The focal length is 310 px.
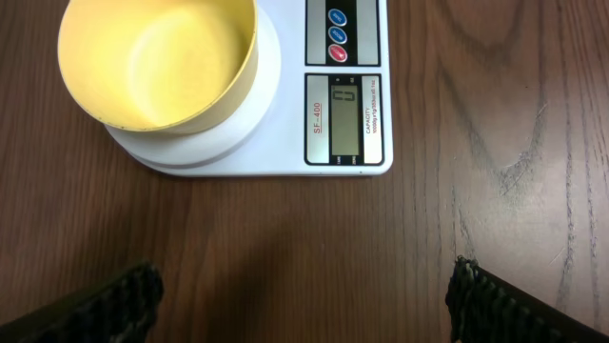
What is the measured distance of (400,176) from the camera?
224mm

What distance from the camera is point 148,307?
93mm

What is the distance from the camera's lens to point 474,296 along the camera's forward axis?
8.5cm

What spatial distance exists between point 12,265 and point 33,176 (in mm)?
73

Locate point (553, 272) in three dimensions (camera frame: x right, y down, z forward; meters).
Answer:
(0.163, 0.066, 0.202)

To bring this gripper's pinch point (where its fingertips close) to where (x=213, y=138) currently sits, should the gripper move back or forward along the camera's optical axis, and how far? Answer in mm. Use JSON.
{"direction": "forward", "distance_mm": 103}

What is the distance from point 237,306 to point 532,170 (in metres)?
0.230

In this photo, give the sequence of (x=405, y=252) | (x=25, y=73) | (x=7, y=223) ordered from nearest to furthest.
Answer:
(x=405, y=252), (x=7, y=223), (x=25, y=73)

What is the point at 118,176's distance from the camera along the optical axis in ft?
0.824

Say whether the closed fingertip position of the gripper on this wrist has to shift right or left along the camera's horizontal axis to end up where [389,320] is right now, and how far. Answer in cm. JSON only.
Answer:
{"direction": "right", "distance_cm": 5.7}

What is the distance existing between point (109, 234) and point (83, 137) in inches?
3.50

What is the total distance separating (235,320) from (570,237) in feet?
0.774

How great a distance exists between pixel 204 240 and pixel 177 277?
1.32 inches

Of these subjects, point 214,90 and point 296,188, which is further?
point 296,188

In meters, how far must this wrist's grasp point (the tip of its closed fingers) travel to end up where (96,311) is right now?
0.054

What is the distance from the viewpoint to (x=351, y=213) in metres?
0.223

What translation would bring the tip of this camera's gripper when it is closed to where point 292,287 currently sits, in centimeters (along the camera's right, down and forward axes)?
(-0.9, 4.8, 12.3)

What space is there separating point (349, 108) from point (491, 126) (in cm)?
10.5

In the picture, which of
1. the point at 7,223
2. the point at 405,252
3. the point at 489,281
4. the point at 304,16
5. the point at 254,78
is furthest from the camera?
the point at 7,223

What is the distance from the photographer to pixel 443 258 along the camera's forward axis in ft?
0.693

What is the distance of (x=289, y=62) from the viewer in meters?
0.228

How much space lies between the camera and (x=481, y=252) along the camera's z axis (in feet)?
0.686

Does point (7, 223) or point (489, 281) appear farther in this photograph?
point (7, 223)

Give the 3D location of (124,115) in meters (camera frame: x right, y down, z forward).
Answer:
(-0.114, -0.035, 0.192)

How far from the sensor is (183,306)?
0.225 m

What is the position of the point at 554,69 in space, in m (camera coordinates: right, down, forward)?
(0.183, -0.076, 0.226)
